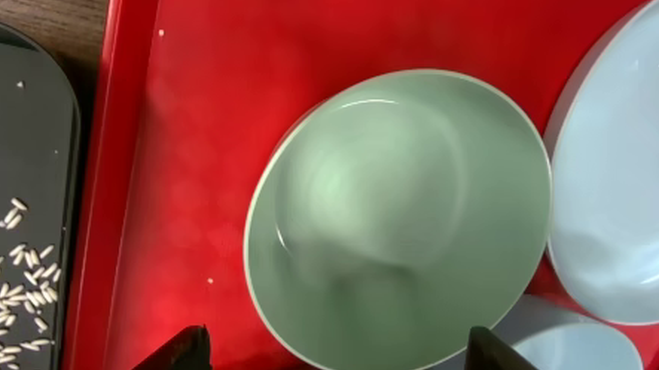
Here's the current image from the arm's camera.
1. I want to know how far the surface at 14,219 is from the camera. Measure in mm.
180 millimeters.
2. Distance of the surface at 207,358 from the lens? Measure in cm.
9.7 centimeters.
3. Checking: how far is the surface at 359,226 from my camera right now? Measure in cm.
21.7 centimeters.
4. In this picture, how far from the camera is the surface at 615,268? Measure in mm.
268 millimeters.
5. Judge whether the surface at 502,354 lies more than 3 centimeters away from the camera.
Yes.
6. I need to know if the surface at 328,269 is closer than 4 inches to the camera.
No.
